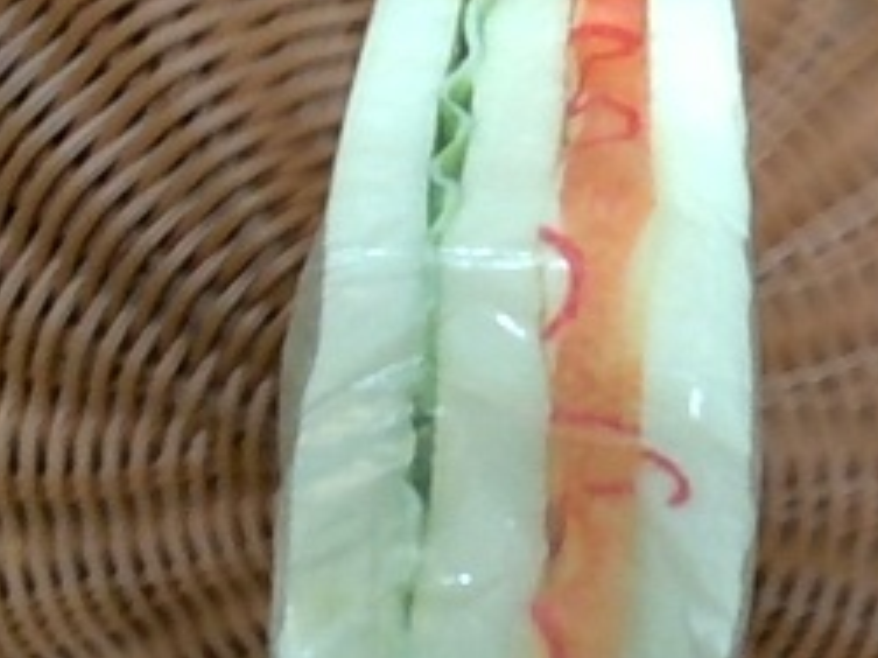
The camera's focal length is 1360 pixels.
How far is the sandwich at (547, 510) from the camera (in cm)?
13.2
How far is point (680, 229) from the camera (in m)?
0.14
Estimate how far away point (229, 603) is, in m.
0.23
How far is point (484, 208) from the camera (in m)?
0.14
